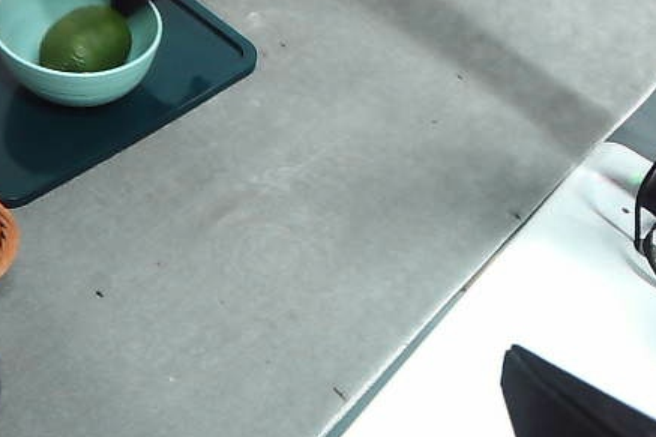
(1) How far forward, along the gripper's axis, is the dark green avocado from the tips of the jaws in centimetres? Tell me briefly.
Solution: 39.5 cm.
